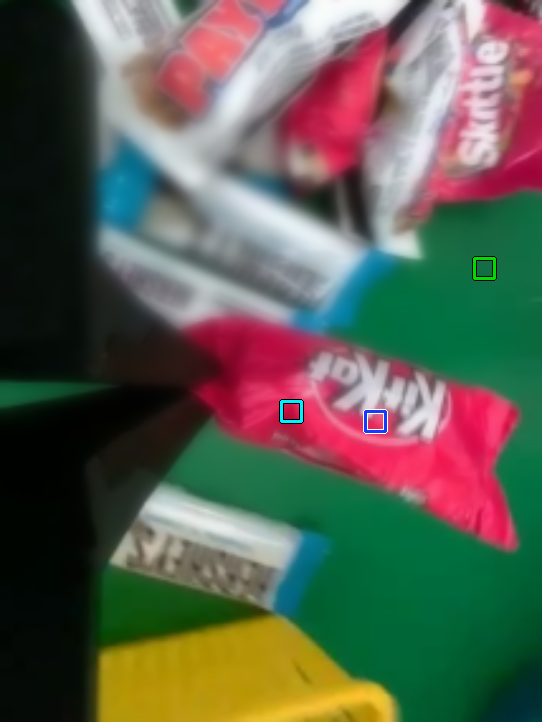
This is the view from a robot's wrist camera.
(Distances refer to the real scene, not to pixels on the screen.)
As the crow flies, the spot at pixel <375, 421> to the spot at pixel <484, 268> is 12.4cm.
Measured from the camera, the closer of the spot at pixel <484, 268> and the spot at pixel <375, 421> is the spot at pixel <375, 421>.
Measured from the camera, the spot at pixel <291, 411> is 10.1cm away.
